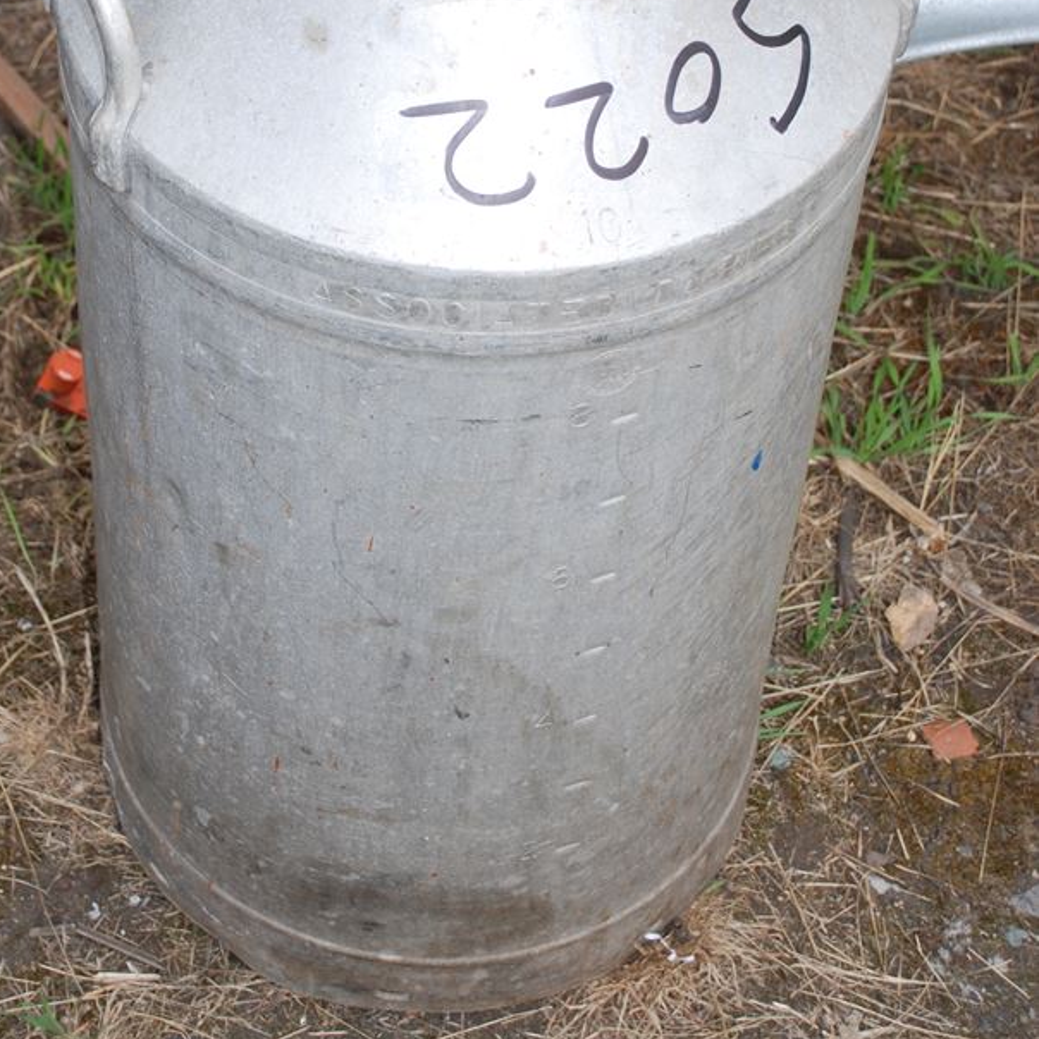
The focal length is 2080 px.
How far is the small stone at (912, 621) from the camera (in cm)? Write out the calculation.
Opposite edges: (910, 587), (910, 655)
Real size ≈ 9.2 cm
Size in pixels = 655 − 587 = 68 px
Depth = focal length × real size ÷ size in pixels = 2080 × 9.2 ÷ 68 = 281.4 cm
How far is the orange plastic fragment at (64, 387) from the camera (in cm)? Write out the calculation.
Opposite edges: (66, 346), (66, 415)
Real size ≈ 9.7 cm
Size in pixels = 415 − 346 = 69 px
Depth = focal length × real size ÷ size in pixels = 2080 × 9.7 ÷ 69 = 292.4 cm
